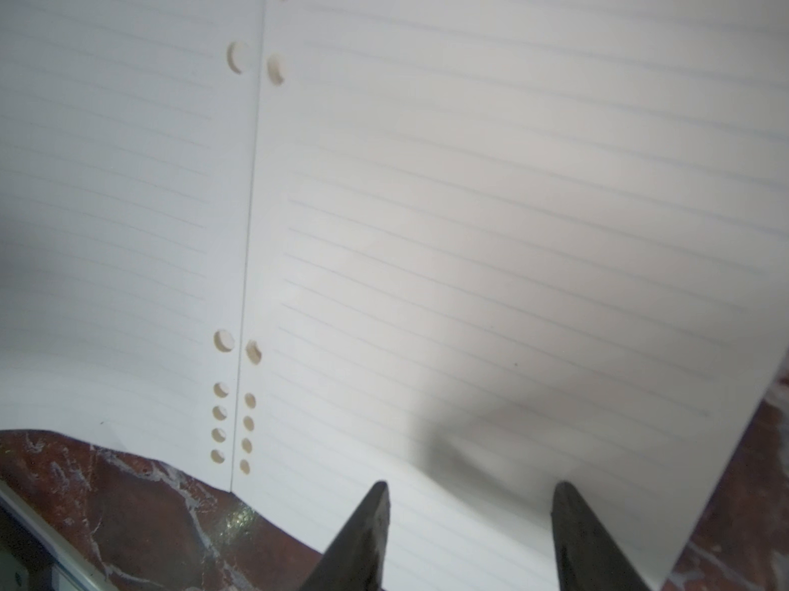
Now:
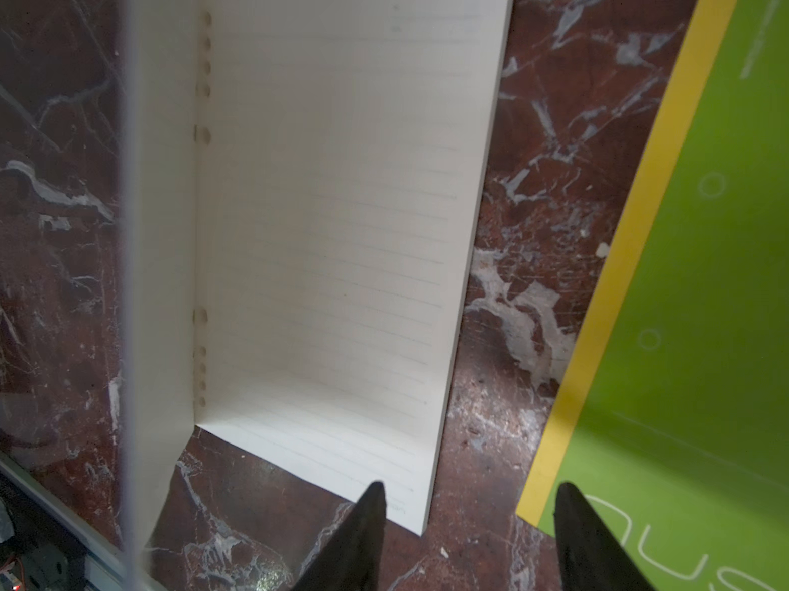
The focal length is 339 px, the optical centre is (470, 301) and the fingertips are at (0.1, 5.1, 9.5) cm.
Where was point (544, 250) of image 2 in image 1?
out of view
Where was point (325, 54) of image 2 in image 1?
out of view
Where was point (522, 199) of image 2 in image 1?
out of view
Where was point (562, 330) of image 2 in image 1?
out of view
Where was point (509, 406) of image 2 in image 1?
[753, 542]
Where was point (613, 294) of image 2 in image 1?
out of view
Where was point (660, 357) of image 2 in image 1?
out of view
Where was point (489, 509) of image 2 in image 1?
out of view
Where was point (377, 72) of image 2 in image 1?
out of view
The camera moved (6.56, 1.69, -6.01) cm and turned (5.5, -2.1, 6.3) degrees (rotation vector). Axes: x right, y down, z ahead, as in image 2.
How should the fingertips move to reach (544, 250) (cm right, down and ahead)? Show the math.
Match in image 1: out of view, so can't triangulate
Estimated depth ≈ 12.5 cm
Right of the camera = (x − centre x) × depth ÷ focal length = (544 − 470) × 12.5 ÷ 339 = 2.7 cm
Down from the camera = (y − centre y) × depth ÷ focal length = (250 − 301) × 12.5 ÷ 339 = -1.9 cm
Offset = (right, down, depth) − fingertips = (2.7, -1.9, 12.5) − (0.1, 5.1, 9.5) = (2.6, -7.0, 3.0) cm
Is that point where the fingertips would close? no
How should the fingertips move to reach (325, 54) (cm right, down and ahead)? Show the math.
Match in image 1: out of view, so can't triangulate
Estimated depth ≈ 14.2 cm
Right of the camera ≈ -6.1 cm
Down from the camera ≈ -9.7 cm
Offset = (right, down, depth) − fingertips = (-6.1, -9.7, 14.2) − (0.1, 5.1, 9.5) = (-6.2, -14.8, 4.7) cm
Is that point where the fingertips would close? no
